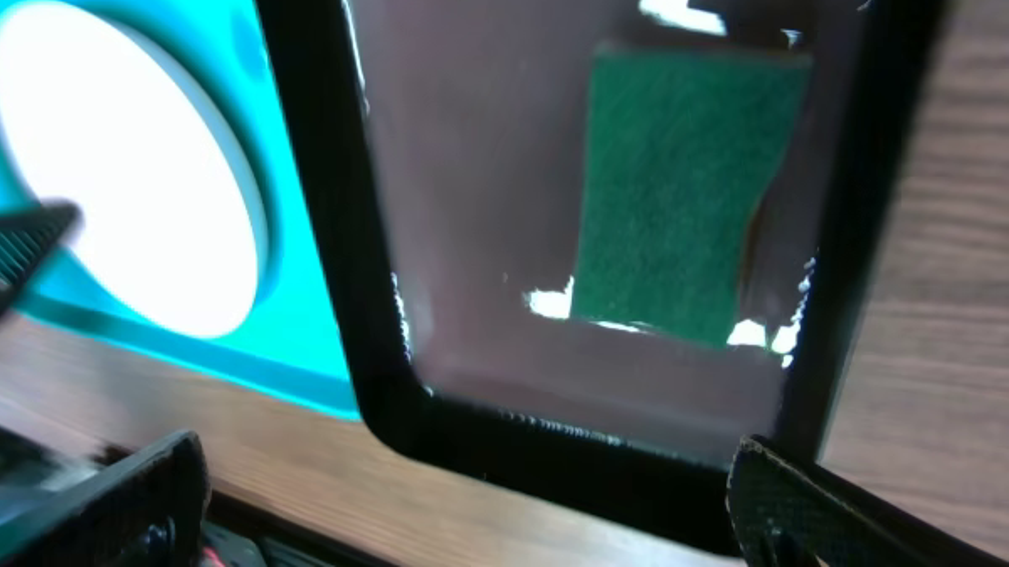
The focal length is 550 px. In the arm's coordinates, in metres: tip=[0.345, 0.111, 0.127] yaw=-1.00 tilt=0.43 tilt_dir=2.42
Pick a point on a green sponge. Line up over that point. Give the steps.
Green sponge: pixel (693, 111)
Going straight down, the gripper lands at: (600, 211)
Gap right in the picture ≈ 0.022 m
Gap up in the picture ≈ 0.038 m
Picture right, in the arm's axes = (cos(yaw), sin(yaw)) = (cos(-1.00), sin(-1.00)) = (0.540, -0.841)
Picture up, in the arm's axes = (-sin(yaw), cos(yaw)) = (0.841, 0.540)
Move = gap right × picture right + gap up × picture up = 0.022 × (0.540, -0.841) + 0.038 × (0.841, 0.540) = (0.044, 0.002) m
Goal = tip + move = (0.345, 0.111) + (0.044, 0.002) = (0.389, 0.113) m
Length of the move = √(0.044² + 0.002²) = 0.044 m
Lined up to begin with (within 0.02 m)? 0.044 ≥ 0.02, so no
